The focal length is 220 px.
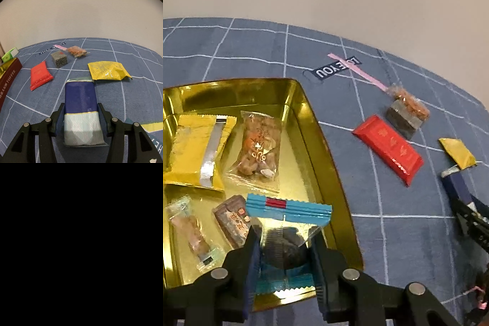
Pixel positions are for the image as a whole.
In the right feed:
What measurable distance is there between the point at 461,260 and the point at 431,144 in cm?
20.6

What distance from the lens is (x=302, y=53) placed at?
1.239ft

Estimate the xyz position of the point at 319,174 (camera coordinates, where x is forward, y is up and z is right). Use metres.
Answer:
(0.243, -0.013, -0.008)

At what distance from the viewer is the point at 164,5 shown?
30.9 cm

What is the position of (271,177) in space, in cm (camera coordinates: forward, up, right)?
(22.3, -1.6, -5.6)

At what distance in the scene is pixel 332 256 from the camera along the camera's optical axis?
8.6cm

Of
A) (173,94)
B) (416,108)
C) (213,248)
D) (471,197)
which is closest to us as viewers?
(213,248)

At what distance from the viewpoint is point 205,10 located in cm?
35.7

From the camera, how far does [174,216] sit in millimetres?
171

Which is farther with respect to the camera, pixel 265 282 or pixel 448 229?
pixel 448 229

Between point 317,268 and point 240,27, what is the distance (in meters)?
0.474

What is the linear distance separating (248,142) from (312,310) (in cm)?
18.4

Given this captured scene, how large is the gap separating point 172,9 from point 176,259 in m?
0.532

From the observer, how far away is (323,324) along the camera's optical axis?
0.173 meters

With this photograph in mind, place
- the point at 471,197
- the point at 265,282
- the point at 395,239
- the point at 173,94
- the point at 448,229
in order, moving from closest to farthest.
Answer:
the point at 265,282 → the point at 173,94 → the point at 395,239 → the point at 448,229 → the point at 471,197

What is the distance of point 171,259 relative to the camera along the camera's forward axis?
0.151m

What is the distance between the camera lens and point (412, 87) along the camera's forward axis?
1.490ft

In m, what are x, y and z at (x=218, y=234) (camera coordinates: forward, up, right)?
(0.183, -0.068, -0.100)

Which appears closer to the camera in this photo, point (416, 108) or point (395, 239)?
point (395, 239)

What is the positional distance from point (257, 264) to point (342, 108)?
283 millimetres

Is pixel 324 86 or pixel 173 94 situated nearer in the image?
pixel 173 94

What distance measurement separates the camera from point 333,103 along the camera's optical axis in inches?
12.99

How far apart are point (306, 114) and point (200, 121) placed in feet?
0.407
